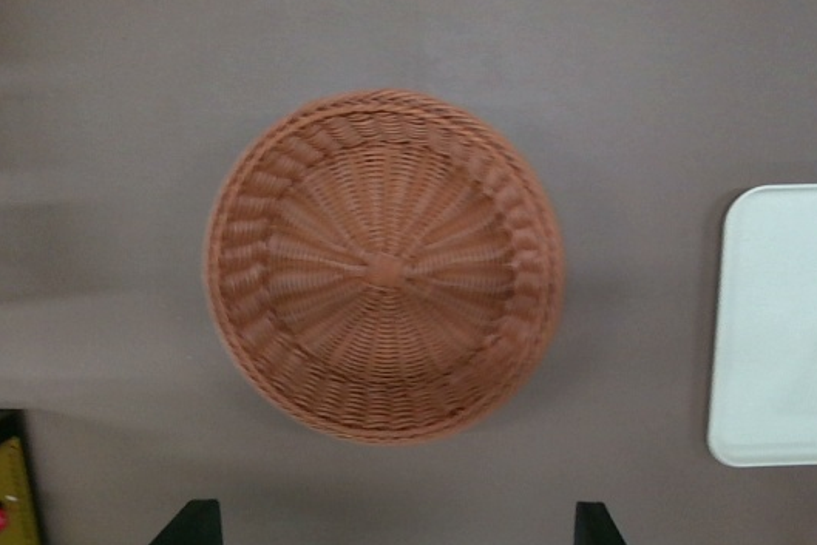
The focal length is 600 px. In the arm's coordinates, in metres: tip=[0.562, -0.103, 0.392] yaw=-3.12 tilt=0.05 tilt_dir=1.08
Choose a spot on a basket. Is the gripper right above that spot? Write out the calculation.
Basket: pixel (385, 264)
Spot straight below the gripper: (441, 288)
Error right in the image ≈ -0.049 m
Error up in the image ≈ 0.021 m
Image right, in the arm's axes = (cos(yaw), sin(yaw)) = (cos(-3.12), sin(-3.12)) = (-1.000, -0.022)
Image up, in the arm's axes = (-sin(yaw), cos(yaw)) = (0.022, -1.000)
Move = error right * image right + error up * image up = -0.049 * (-1.000, -0.022) + 0.021 * (0.022, -1.000) = (0.049, -0.020) m
New position = tip + move = (0.562, -0.103) + (0.049, -0.020) = (0.611, -0.123) m
Distance to move = sqrt(0.049^2 + (-0.020)^2) = 0.053 m
Lined up (within 0.02 m)? 0.053 >= 0.02, so no
